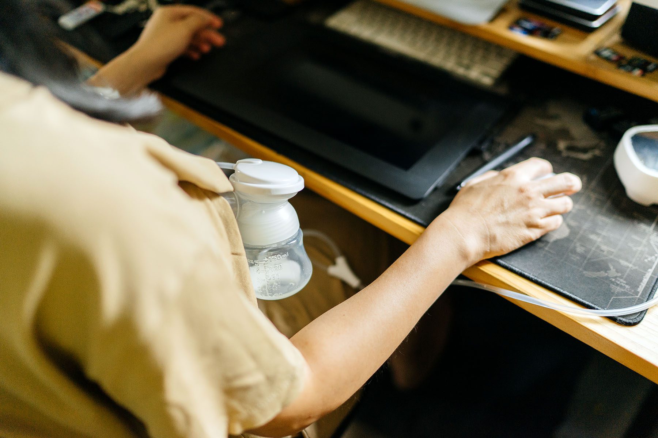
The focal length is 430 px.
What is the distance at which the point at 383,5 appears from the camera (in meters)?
1.04

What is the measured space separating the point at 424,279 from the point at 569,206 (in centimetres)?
27

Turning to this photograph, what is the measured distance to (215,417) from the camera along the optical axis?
0.35 metres

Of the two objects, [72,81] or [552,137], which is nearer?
[72,81]

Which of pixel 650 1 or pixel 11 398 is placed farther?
pixel 650 1

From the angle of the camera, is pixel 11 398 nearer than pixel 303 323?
Yes

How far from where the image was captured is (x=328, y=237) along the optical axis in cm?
80

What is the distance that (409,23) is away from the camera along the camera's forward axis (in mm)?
985

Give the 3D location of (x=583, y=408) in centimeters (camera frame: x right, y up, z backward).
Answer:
(60, -45, -100)

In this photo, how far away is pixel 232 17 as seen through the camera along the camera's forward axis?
102 cm

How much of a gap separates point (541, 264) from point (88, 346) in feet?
1.81

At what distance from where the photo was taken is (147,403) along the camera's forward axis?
318 millimetres

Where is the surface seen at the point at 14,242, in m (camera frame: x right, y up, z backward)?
(-0.20, -0.02, -0.27)

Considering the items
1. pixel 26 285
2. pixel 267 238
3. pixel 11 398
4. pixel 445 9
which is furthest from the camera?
pixel 445 9

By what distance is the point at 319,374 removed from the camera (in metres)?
0.43

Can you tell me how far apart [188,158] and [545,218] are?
1.65ft

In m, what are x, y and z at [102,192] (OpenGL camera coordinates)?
(-0.14, 0.02, -0.27)

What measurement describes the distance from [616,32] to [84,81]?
88cm

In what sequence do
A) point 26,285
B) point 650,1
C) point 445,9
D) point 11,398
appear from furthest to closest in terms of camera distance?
1. point 445,9
2. point 650,1
3. point 11,398
4. point 26,285

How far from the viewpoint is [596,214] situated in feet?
2.13

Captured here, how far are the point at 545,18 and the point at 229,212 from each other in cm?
75

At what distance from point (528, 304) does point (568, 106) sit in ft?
1.51

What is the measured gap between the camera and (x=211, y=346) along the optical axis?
32 cm
